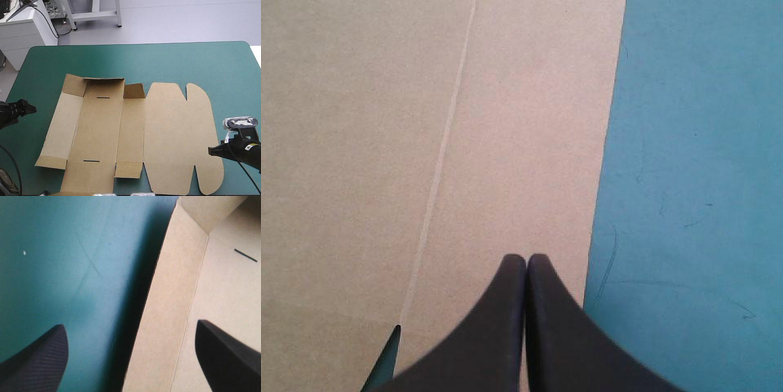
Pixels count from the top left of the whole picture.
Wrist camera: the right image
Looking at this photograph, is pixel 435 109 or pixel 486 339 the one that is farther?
pixel 435 109

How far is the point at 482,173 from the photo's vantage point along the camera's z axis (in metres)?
0.251

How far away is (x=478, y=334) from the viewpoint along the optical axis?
0.252 feet

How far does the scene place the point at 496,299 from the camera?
9.1 cm

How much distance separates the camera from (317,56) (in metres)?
0.275

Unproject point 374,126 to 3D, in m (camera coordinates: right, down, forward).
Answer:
(-0.095, -0.033, 0.262)

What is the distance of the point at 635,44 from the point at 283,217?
0.816 ft

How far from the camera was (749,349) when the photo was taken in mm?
222

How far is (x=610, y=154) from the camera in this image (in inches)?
9.83

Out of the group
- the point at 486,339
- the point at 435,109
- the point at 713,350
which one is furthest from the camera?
the point at 435,109

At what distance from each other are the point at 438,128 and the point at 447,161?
0.023 m

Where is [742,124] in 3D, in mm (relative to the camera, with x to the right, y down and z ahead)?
(135, -32, 248)

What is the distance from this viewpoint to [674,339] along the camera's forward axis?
225 millimetres

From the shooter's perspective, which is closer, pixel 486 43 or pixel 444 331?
pixel 444 331

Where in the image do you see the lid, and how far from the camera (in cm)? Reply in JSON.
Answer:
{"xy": [384, 148], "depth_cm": 25.9}

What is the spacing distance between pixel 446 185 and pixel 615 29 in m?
0.149

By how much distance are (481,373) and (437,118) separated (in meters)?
0.215

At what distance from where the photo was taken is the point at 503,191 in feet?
0.815
